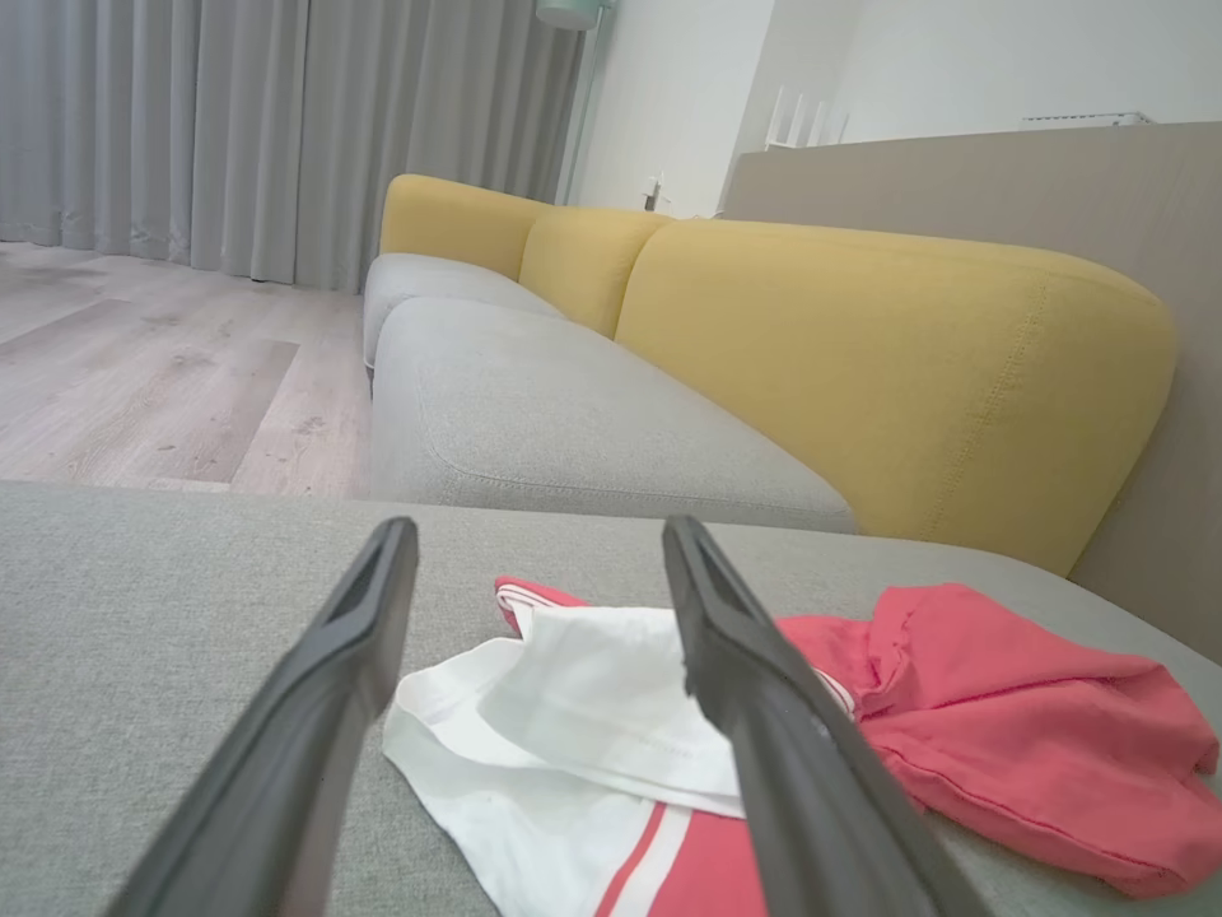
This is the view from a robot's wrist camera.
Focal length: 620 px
<question>Turning the image 90 degrees counterclockwise, in which half would the garment @ column 1041, row 736 land, bottom or top?
(A) bottom
(B) top</question>
<answer>(B) top</answer>
<question>To drag the garment @ column 1041, row 736 toward the middle of the image, which side of it do you hold, right or left?
(A) right
(B) left</question>
<answer>(B) left</answer>
